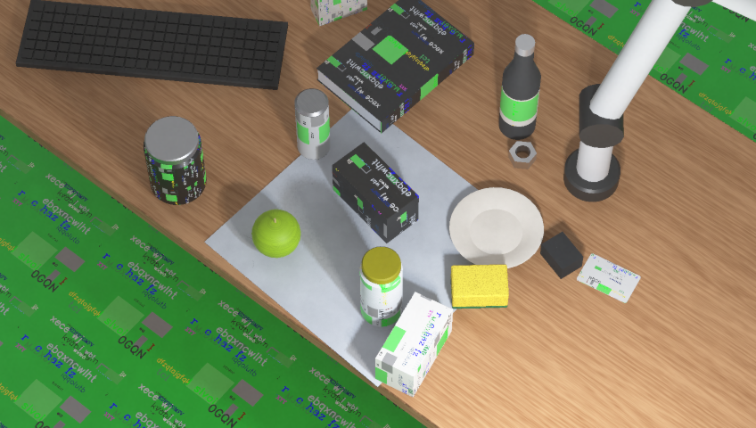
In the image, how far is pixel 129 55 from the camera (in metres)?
3.427

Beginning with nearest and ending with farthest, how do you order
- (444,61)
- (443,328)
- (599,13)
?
1. (443,328)
2. (444,61)
3. (599,13)

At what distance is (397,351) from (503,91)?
47.0cm

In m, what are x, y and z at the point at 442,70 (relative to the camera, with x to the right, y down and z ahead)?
(0.105, -0.233, 3.391)

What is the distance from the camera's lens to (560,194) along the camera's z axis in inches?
130.32

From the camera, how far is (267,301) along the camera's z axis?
3.216 m

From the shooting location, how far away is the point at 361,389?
13.056 feet

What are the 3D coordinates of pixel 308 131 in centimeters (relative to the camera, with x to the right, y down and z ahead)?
(-10.8, -12.9, 326.7)

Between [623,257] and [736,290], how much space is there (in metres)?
0.181

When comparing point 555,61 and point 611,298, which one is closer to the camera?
point 611,298

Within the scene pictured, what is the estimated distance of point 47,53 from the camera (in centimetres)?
343.0

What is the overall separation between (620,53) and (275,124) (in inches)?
24.98

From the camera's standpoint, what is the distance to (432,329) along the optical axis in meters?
3.107

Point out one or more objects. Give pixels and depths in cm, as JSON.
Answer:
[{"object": "box", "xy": [414, 344], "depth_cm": 309.4}, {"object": "block", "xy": [562, 255], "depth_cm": 321.8}]

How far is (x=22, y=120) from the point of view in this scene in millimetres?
3384

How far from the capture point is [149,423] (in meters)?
3.944

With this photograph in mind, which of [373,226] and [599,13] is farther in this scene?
[599,13]

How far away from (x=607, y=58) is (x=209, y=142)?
26.35 inches
